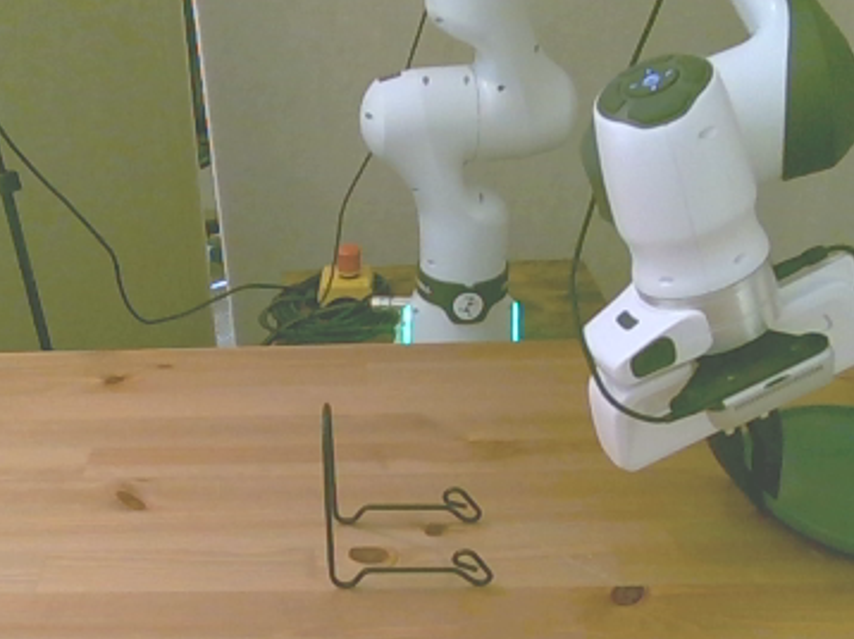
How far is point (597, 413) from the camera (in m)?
0.660
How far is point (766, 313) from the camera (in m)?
0.600
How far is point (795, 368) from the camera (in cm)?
64.9
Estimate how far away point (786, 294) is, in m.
0.632
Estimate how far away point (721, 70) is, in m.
0.613
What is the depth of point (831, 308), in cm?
63.1
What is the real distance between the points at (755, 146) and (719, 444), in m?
0.210
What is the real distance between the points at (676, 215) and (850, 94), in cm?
14.6
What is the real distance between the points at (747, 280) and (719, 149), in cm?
8.9
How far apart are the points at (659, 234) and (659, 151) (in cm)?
5.3
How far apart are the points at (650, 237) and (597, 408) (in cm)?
13.3
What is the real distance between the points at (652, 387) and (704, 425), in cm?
6.4
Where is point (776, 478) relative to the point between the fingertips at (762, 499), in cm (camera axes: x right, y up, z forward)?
0.0, 1.8, -2.2
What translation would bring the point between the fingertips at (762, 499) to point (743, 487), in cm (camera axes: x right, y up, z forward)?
-2.4, 1.1, -2.1
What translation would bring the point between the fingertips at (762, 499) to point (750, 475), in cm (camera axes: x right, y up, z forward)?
-2.1, 2.0, -2.7
